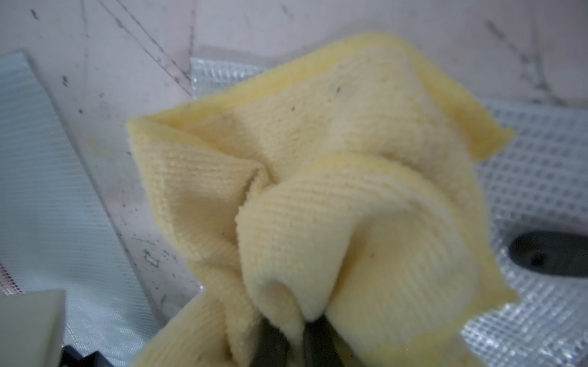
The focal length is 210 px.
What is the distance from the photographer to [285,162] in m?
0.073

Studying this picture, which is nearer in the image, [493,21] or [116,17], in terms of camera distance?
[493,21]

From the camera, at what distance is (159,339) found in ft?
0.229

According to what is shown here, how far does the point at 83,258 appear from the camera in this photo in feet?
0.489

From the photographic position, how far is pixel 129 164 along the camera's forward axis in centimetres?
10.7

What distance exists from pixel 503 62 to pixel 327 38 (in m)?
0.050

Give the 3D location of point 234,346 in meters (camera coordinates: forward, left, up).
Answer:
(0.074, 0.020, -0.055)

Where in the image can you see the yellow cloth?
(318, 190)

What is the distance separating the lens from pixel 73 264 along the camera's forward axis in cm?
15.6

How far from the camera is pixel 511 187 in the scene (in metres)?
0.067

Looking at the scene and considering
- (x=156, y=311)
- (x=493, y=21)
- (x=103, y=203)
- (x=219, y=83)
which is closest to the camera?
(x=493, y=21)

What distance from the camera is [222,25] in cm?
7.3

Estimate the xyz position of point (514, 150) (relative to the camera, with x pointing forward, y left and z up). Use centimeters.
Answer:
(6.4, -6.9, 0.9)

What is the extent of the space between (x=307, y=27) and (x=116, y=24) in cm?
7.9

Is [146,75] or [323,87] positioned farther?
[146,75]

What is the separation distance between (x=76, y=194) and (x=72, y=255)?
59 mm

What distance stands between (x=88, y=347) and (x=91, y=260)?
0.131 metres

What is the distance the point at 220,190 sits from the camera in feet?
0.234
